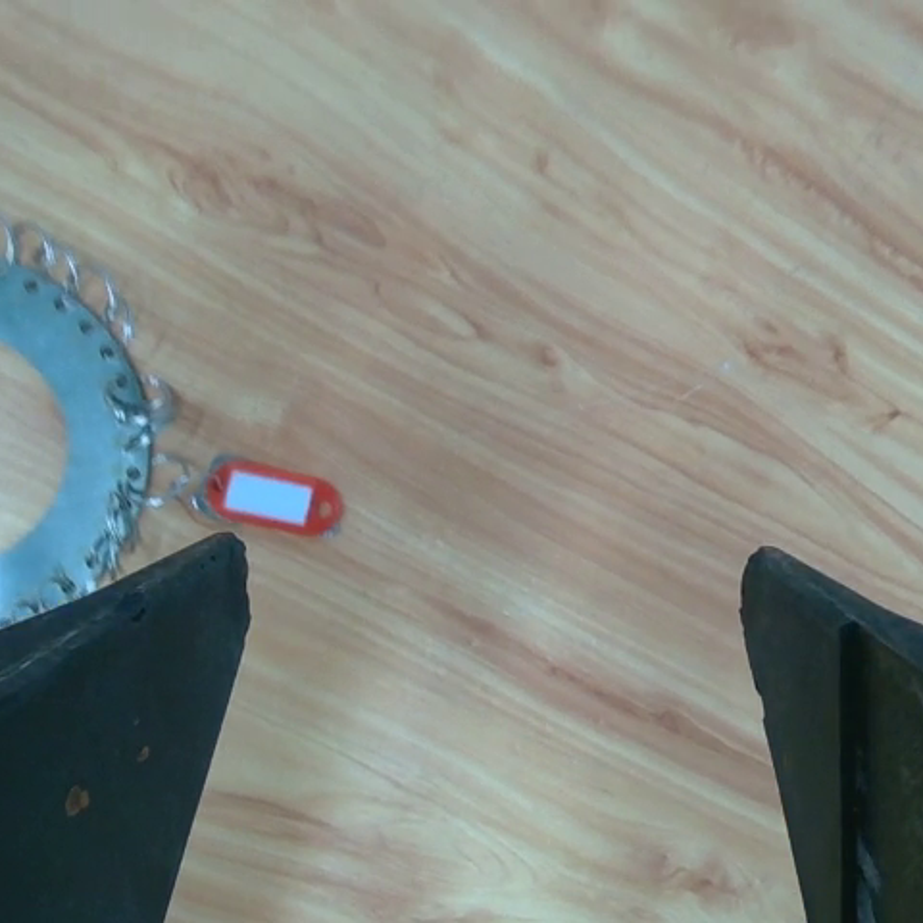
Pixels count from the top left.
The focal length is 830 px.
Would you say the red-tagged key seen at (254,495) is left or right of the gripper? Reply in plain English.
To bring the tool in line with the red-tagged key seen at (254,495), nudge it left.

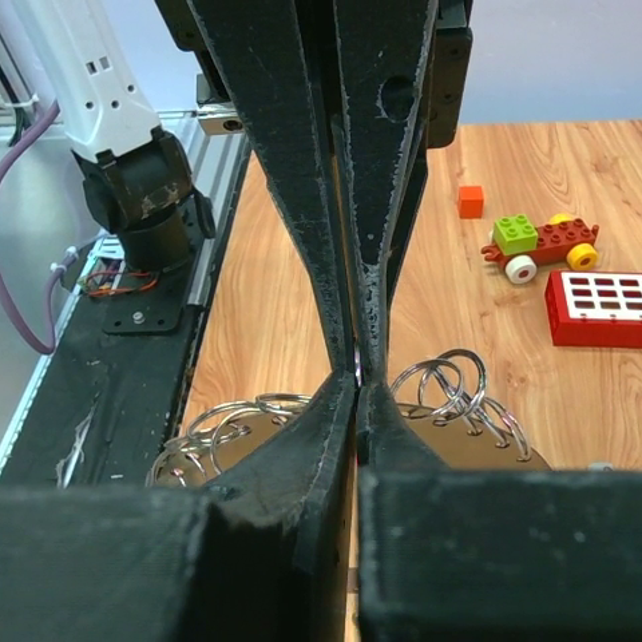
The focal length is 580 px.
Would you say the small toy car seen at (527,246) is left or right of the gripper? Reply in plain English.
To bring the tool in line with the small toy car seen at (527,246), nudge it right.

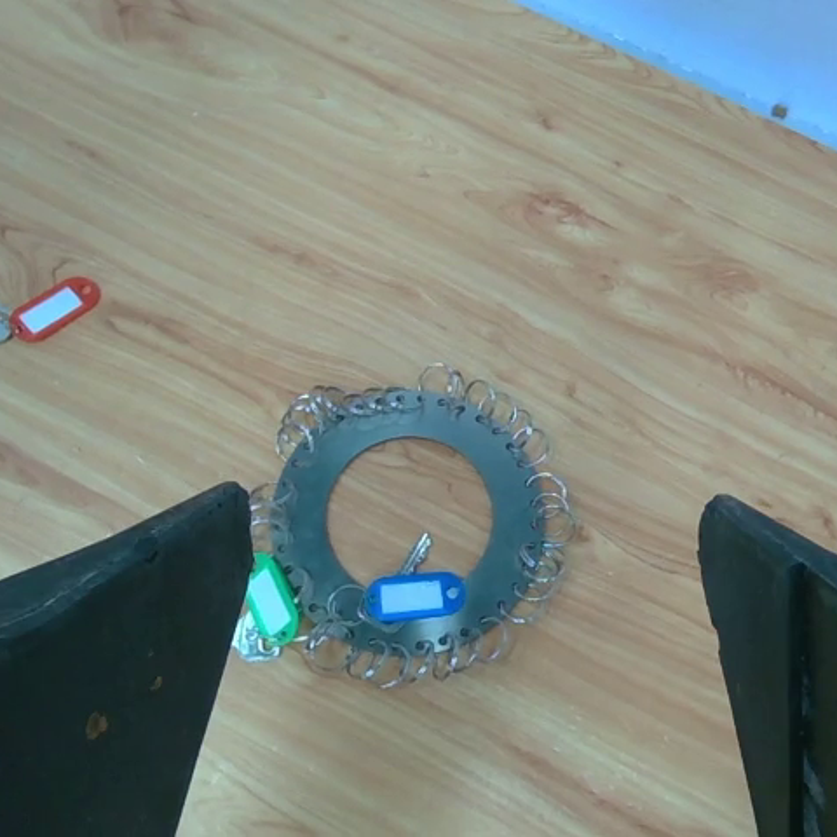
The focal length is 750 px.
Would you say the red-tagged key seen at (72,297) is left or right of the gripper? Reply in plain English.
To bring the tool in line with the red-tagged key seen at (72,297), nudge it left.

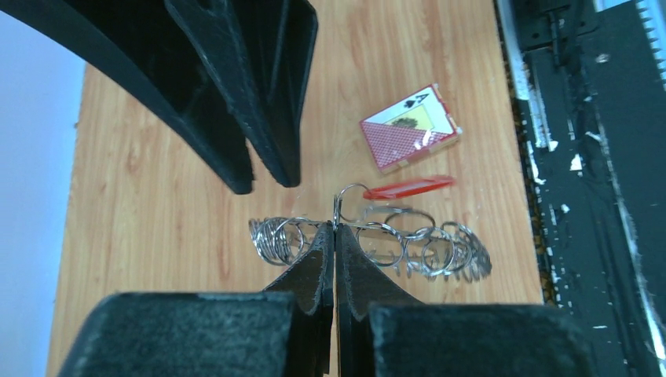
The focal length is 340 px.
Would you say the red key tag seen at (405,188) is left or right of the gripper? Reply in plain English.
To bring the tool in line with the red key tag seen at (405,188), nudge it right.

